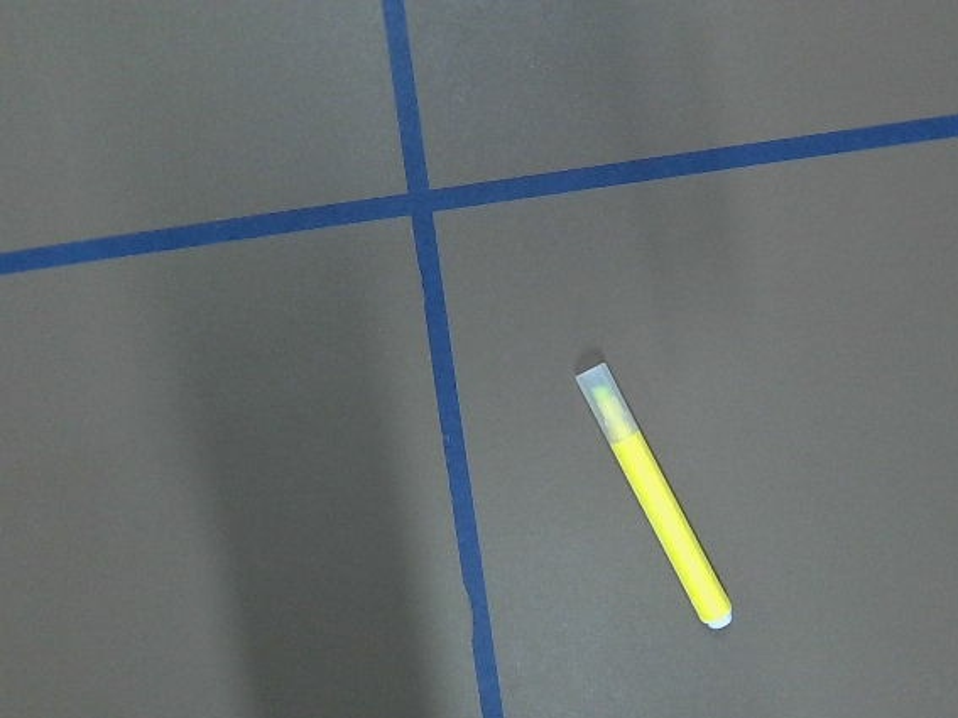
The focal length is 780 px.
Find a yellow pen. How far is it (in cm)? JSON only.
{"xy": [636, 460], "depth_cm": 36.0}
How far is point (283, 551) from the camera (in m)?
0.371
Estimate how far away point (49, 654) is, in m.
0.375
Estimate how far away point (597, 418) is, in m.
0.364
